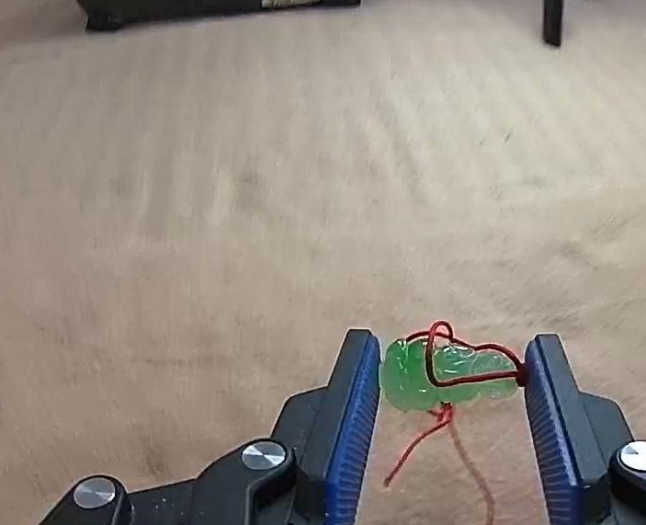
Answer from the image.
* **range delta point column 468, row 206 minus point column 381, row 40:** -11 cm
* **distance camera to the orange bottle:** orange bottle not found
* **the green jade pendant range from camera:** 12 cm
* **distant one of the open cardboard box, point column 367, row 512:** not in this picture
